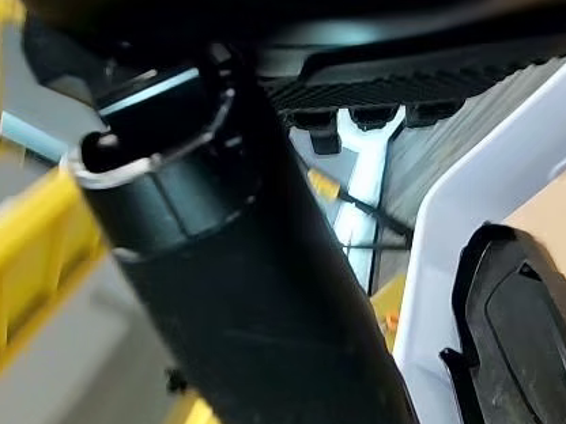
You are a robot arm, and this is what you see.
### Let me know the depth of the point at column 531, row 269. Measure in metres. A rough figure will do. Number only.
0.35

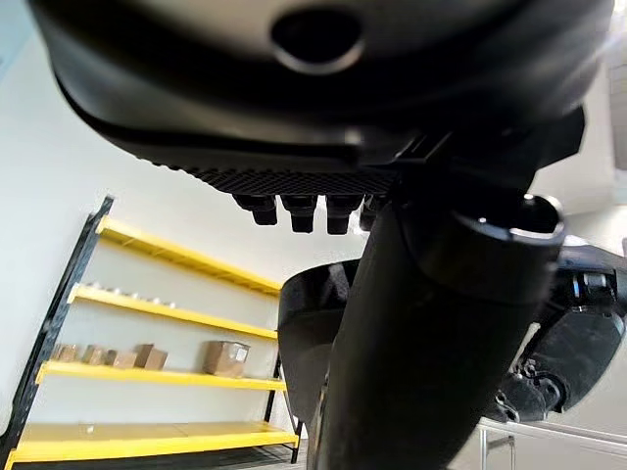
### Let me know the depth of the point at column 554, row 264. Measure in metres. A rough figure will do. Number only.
0.06

